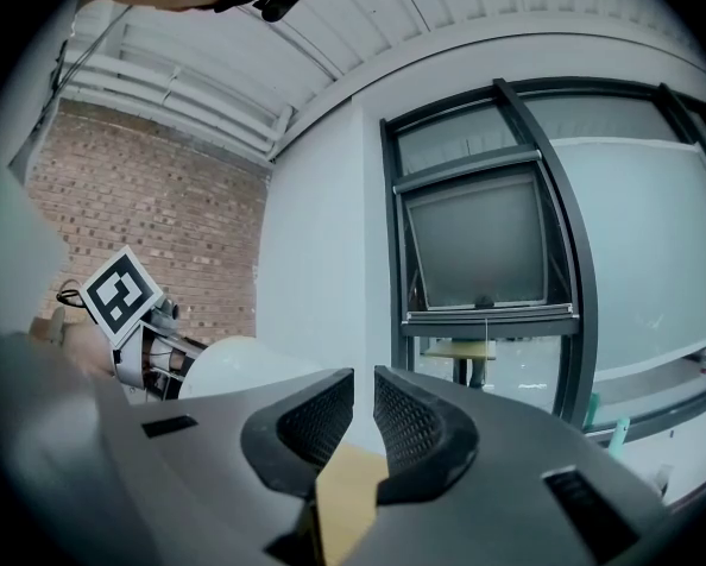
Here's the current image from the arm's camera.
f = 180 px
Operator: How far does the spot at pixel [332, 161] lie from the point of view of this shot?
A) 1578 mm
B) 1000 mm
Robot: B
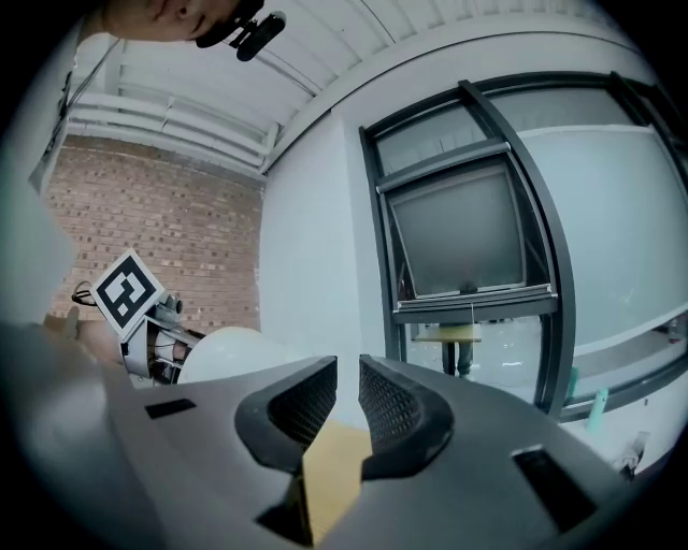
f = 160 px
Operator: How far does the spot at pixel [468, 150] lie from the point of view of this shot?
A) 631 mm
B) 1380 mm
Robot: A
